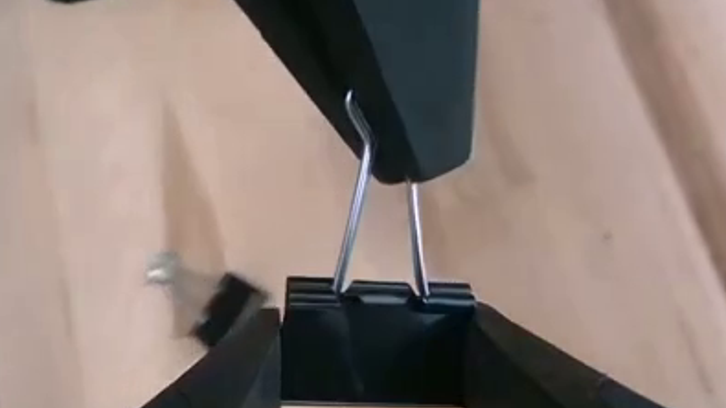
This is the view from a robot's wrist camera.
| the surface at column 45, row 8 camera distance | 30.2 cm |
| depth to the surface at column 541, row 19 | 25.0 cm |
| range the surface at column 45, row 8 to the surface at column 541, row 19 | 24.5 cm |
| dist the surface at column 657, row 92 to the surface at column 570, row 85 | 3.1 cm |
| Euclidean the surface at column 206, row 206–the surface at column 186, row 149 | 3.0 cm |
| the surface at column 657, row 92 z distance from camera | 23.6 cm |
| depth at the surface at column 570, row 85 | 24.3 cm |
